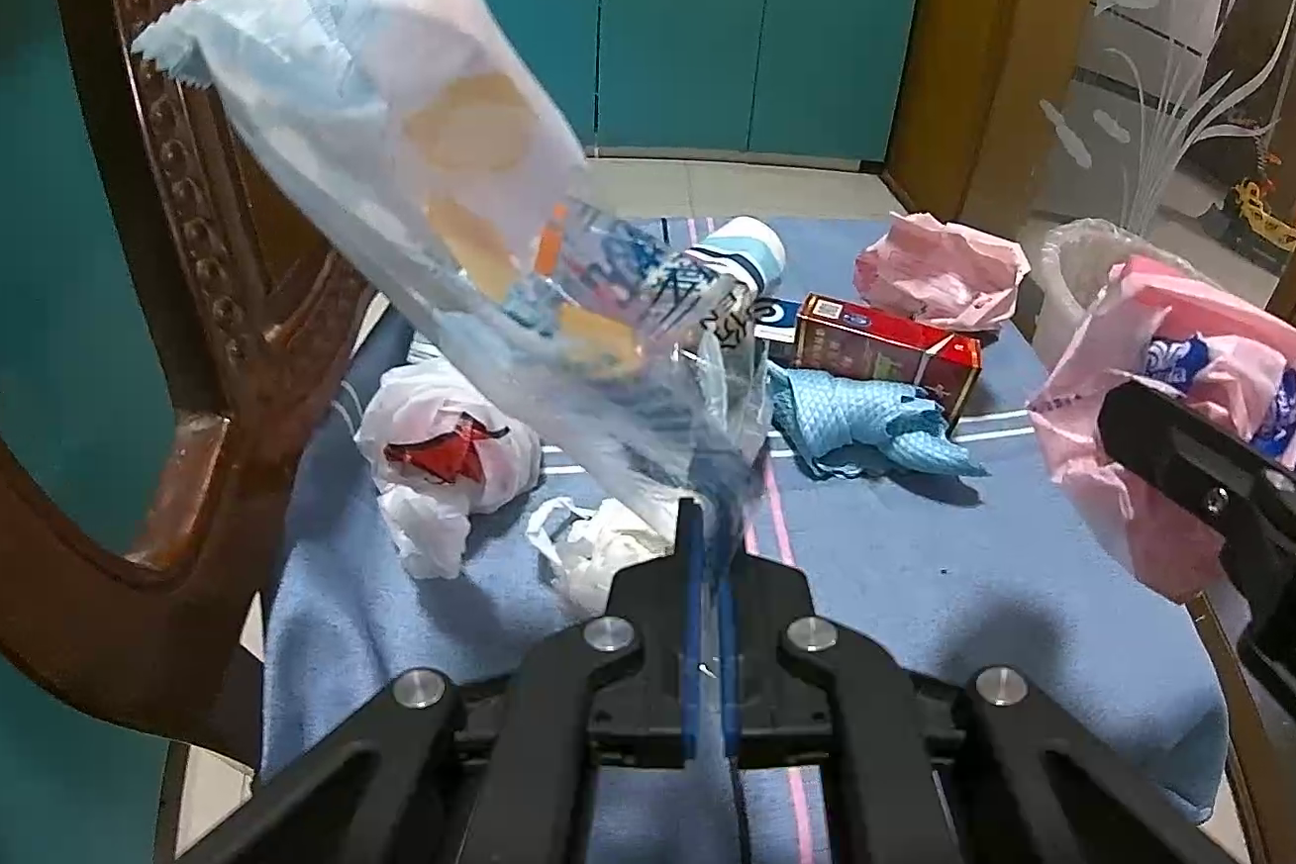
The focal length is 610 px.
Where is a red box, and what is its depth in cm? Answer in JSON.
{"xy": [841, 337], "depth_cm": 28.4}
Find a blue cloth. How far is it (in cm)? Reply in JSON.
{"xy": [962, 574], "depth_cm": 23.9}
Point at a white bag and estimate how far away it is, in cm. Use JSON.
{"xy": [445, 458], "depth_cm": 20.8}
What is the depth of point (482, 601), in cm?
21.7
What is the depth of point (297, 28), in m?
0.062
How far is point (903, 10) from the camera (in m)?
1.397
